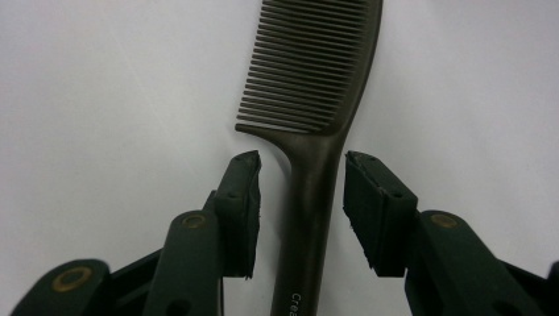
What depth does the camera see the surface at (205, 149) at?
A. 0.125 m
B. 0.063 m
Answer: A. 0.125 m
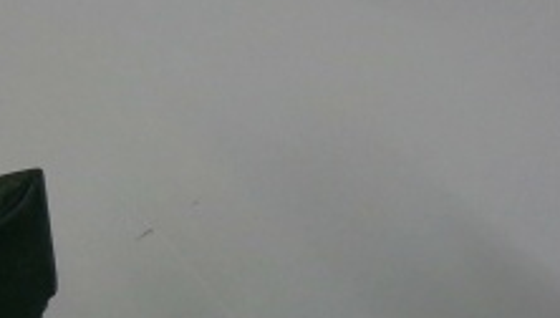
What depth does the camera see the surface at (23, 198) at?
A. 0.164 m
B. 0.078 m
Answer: B. 0.078 m
